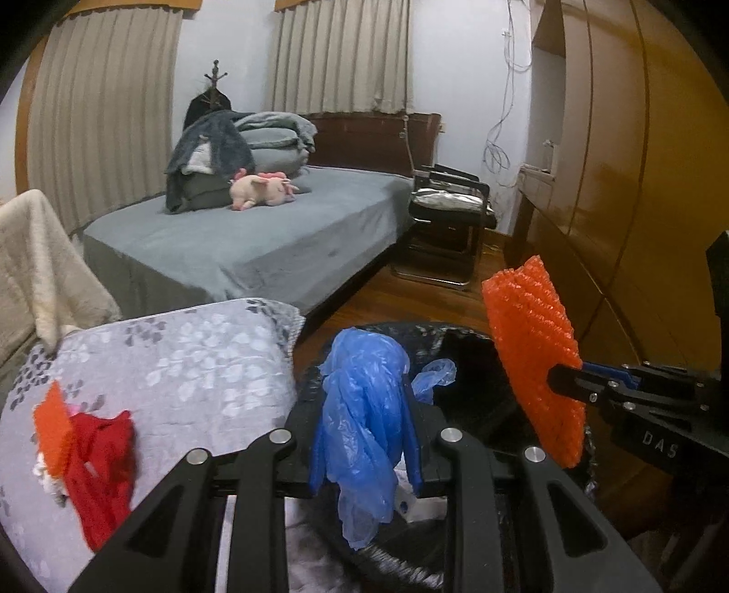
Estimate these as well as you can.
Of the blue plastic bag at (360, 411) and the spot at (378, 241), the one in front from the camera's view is the blue plastic bag at (360, 411).
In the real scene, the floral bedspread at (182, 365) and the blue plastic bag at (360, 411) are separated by 31.4 cm, point to point.
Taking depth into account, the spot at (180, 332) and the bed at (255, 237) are 49.5 cm apart.
